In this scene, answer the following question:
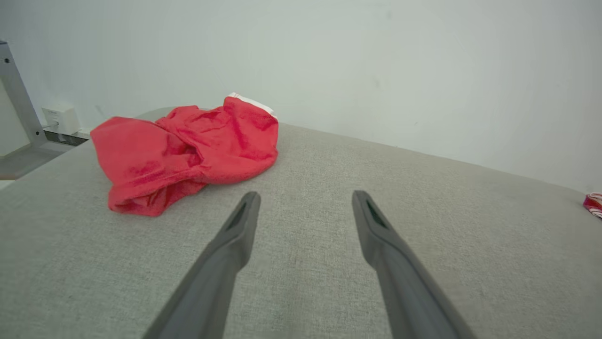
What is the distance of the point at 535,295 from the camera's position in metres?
0.19

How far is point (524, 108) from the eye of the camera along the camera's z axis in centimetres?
65.1

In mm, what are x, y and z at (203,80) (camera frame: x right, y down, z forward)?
(-288, -243, 682)

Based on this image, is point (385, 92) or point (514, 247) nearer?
point (514, 247)

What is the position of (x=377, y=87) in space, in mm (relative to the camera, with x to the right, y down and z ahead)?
(219, -213, 660)

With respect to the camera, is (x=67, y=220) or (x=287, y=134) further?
(x=287, y=134)

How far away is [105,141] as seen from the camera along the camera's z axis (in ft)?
0.68

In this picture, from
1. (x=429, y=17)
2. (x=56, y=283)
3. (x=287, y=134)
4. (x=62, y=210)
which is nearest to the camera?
(x=56, y=283)

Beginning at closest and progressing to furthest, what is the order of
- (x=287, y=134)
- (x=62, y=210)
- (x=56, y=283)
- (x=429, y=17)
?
1. (x=56, y=283)
2. (x=62, y=210)
3. (x=287, y=134)
4. (x=429, y=17)

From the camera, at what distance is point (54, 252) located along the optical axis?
17.3 cm

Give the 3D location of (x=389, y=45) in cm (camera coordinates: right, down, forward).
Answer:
(23.4, -30.7, 60.6)

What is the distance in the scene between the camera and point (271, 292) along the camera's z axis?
0.17 meters

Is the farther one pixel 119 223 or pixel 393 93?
pixel 393 93

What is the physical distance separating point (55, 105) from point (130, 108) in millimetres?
274

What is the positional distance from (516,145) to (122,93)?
1252mm

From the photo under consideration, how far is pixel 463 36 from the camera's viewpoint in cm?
58.1

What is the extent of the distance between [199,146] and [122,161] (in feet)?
0.22

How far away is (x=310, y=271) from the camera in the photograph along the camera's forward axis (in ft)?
0.61

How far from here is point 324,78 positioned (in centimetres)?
65.7

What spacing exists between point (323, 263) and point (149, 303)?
130 mm

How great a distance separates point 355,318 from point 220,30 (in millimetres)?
695

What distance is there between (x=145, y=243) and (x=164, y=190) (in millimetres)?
45

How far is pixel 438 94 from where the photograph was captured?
655 millimetres
